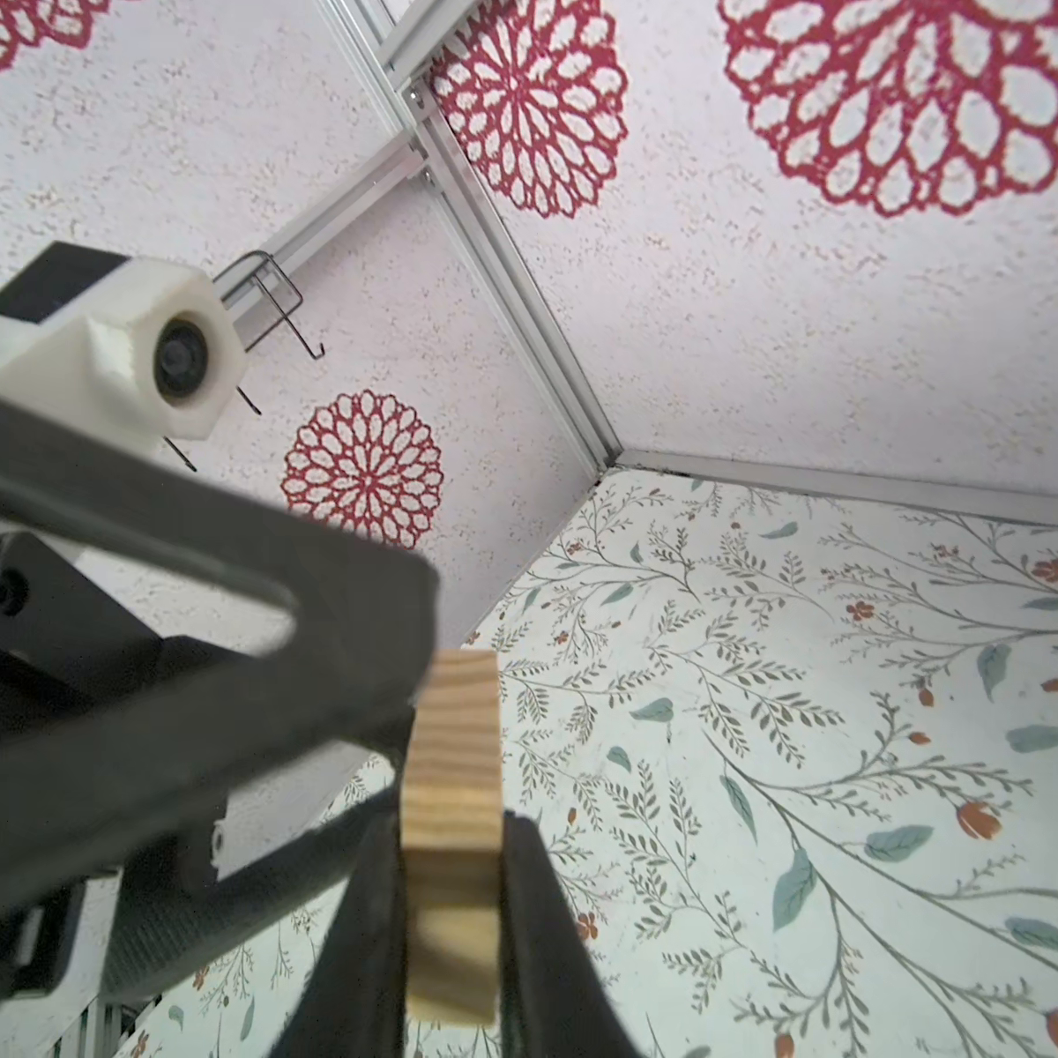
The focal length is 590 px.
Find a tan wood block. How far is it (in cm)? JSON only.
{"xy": [453, 752], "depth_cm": 9.0}
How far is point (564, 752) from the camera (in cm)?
43.7
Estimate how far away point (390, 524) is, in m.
0.623
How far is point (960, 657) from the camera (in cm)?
32.5
